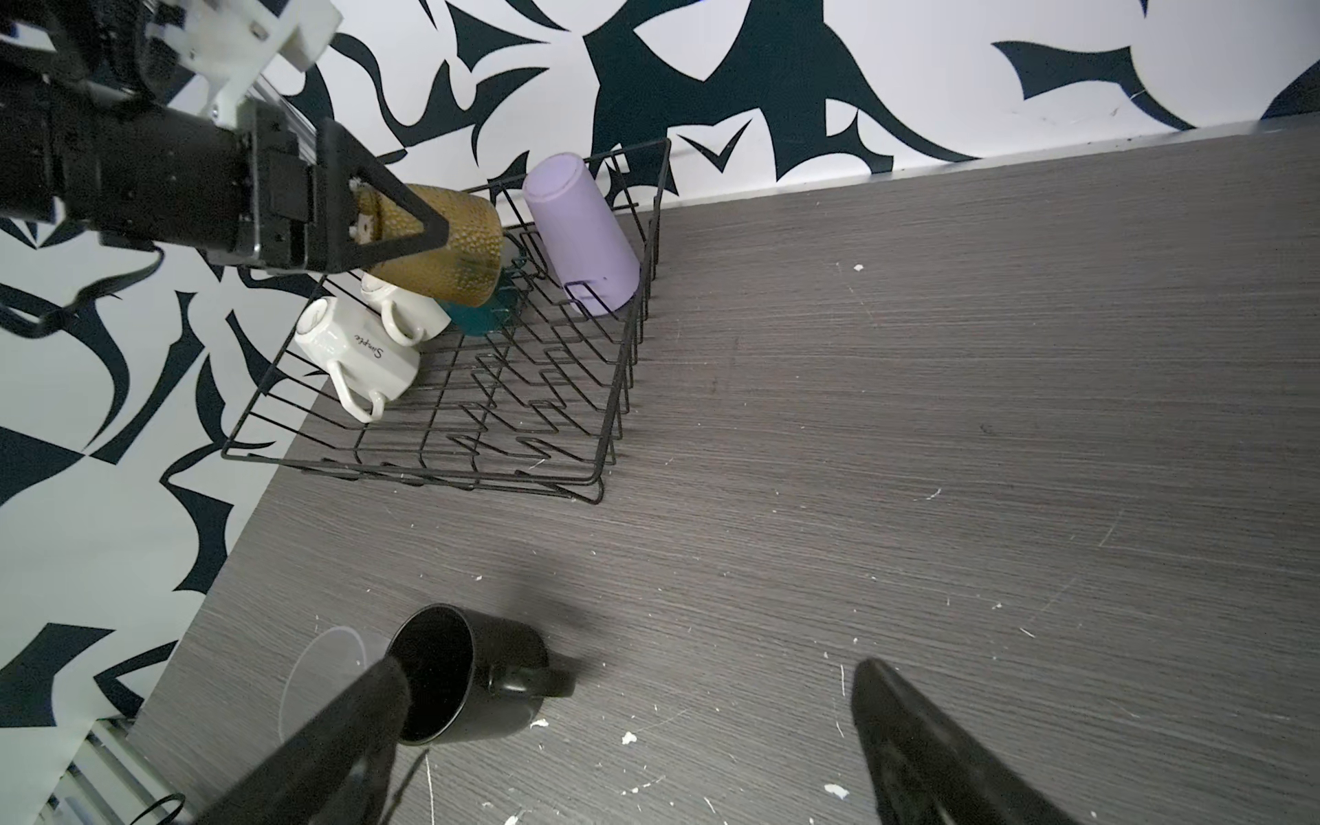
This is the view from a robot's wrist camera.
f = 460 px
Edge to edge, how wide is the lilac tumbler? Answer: 7.1 cm.
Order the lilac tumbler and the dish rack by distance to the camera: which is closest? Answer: The lilac tumbler.
